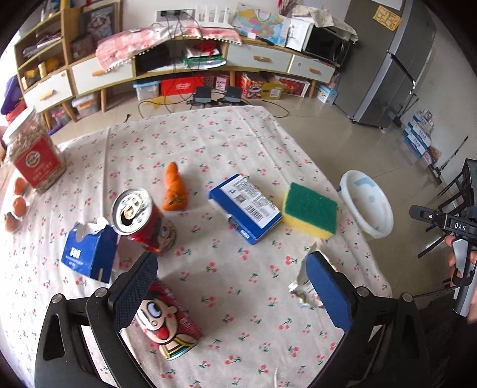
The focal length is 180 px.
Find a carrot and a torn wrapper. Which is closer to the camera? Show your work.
Carrot: pixel (174, 191), depth ≈ 23.9 cm
Torn wrapper: pixel (299, 288), depth ≈ 21.0 cm
Depths: 21.0 < 23.9
Closer to the camera: torn wrapper
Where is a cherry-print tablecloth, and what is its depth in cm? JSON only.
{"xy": [224, 143], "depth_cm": 33.1}
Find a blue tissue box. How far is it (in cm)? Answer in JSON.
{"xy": [89, 254], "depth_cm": 14.7}
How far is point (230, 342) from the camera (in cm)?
16.7
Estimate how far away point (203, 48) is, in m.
0.826
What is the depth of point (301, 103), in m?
1.248
